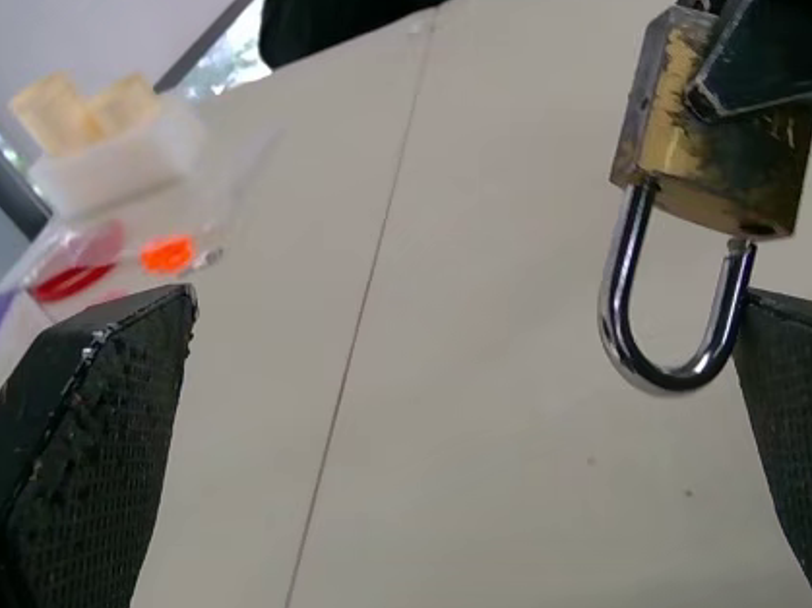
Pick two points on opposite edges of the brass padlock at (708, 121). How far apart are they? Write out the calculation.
True size ≈ 2.2 cm
Opposite edges: (630, 102), (809, 147)
Size in pixels = sqrt((809 - 630)^2 + (147 - 102)^2) = 185 px
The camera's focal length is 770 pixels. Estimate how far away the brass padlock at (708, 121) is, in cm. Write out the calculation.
Distance from the camera = focal length * true size / size in pixels = 770 * 2.2 / 185 = 9.2 cm
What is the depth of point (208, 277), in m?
0.459
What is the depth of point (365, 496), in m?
0.277
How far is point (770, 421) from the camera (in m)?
0.090
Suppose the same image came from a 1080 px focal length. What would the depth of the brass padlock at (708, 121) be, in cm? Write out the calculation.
Distance from the camera = focal length * true size / size in pixels = 1080 * 2.2 / 185 = 12.8 cm
